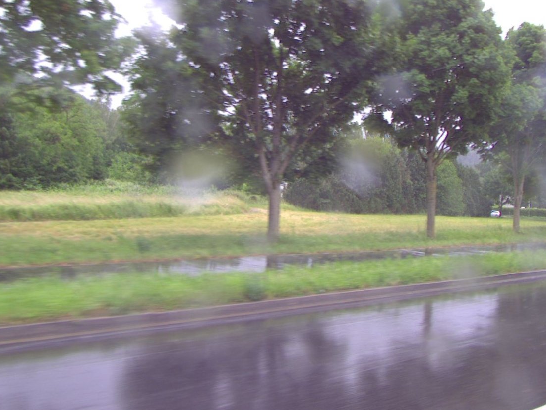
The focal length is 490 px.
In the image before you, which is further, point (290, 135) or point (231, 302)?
point (290, 135)

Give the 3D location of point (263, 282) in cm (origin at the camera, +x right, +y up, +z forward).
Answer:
(-17, -121, 788)

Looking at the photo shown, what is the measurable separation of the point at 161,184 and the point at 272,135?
4340 centimetres

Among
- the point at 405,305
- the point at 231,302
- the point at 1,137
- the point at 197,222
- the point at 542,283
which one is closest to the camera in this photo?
the point at 231,302

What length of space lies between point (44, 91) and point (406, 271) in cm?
976

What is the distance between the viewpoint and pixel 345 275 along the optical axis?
9269 mm

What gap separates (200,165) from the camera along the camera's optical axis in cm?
1744

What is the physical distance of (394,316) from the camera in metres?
10.0

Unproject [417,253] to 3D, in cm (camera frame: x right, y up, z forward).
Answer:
(386, -127, 1316)

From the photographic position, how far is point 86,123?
64.0 meters

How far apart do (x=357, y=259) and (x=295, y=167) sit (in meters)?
6.87

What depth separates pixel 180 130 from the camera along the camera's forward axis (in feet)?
50.2

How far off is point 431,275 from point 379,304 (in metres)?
1.75

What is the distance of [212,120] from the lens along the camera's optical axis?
59.0 feet

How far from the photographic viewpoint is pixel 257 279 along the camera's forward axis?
26.0 feet

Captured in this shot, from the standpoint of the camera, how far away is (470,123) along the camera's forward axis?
68.8 ft

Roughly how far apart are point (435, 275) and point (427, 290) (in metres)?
0.37

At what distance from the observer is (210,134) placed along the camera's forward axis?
16.4 metres

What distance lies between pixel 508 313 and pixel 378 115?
14.4m

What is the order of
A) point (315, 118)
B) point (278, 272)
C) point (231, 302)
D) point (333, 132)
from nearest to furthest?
point (231, 302)
point (278, 272)
point (333, 132)
point (315, 118)

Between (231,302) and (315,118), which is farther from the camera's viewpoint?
(315,118)

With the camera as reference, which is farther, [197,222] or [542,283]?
[197,222]

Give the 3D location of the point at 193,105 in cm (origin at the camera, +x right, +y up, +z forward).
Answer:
(-248, 296, 1524)
